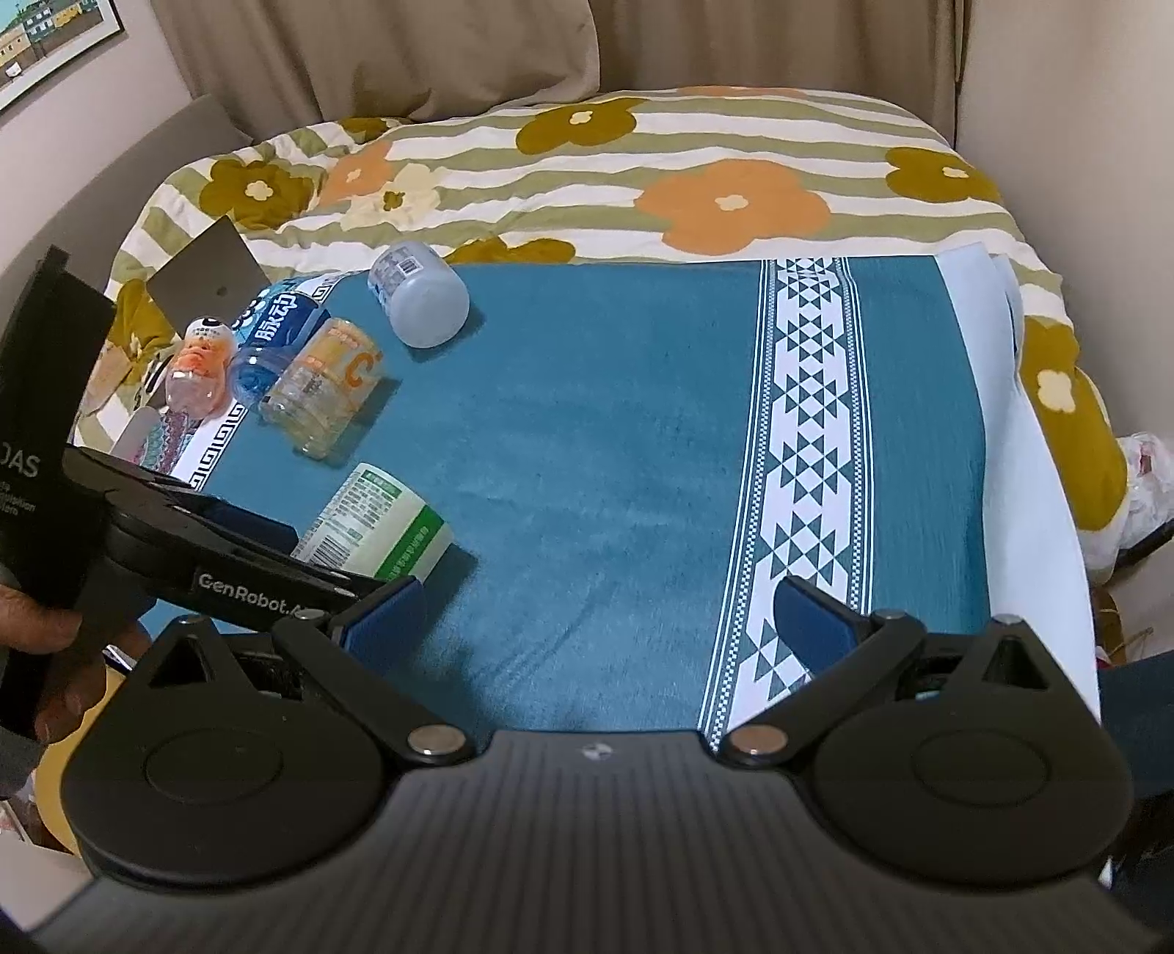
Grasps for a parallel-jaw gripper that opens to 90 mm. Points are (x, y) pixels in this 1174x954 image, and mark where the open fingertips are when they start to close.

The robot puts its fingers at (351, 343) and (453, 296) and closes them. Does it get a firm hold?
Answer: No

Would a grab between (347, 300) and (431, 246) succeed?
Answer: No

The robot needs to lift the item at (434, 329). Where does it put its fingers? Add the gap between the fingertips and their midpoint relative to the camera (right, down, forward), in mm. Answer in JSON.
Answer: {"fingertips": [[368, 316], [467, 275]], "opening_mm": 81, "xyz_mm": [-131, -118, 376]}

